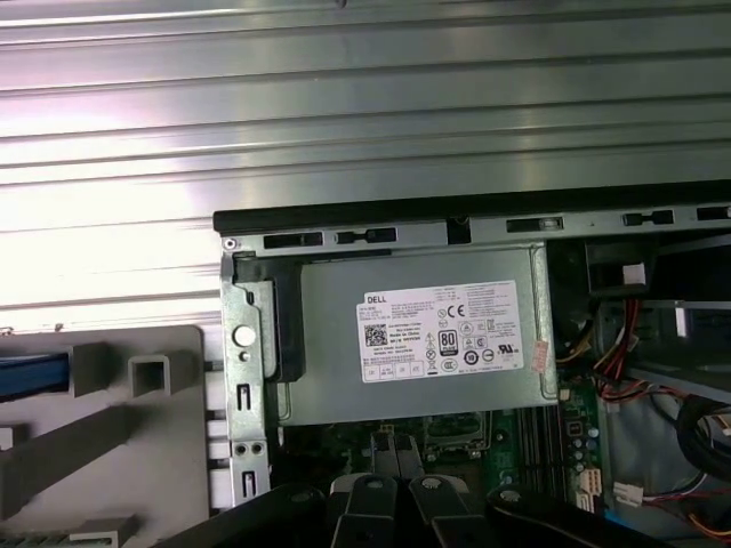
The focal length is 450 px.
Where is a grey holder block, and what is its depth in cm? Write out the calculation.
Position in the image: (168, 371)
Edges: (128, 378), (196, 371)
Apparent size = sqrt((196 - 128)^2 + (378 - 371)^2) = 68 px
Physical size ≈ 5.1 cm
Distance = focal length * physical size / apparent size = 450 * 5.1 / 68 = 33.8 cm
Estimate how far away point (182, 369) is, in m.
0.345
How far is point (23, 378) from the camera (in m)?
0.283
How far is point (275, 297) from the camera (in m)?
0.203
